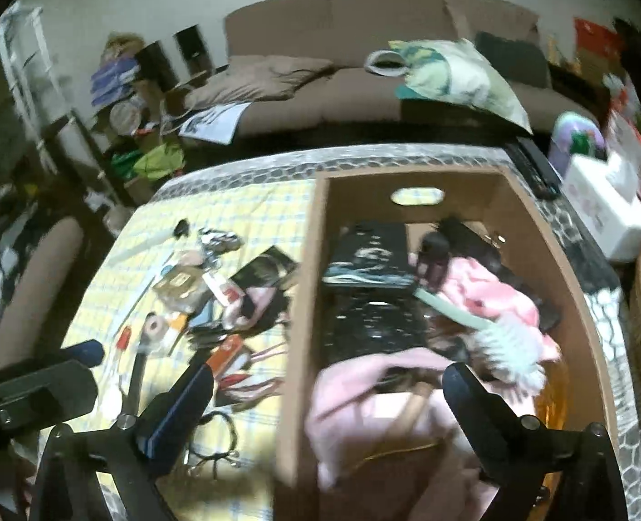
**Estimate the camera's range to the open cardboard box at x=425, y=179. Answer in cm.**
29.4

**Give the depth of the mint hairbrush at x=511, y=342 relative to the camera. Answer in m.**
0.148

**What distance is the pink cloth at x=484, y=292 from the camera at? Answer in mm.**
189

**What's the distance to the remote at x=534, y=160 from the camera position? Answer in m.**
0.381

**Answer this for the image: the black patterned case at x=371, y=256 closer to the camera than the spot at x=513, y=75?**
yep

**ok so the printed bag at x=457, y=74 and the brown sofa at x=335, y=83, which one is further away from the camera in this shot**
brown sofa

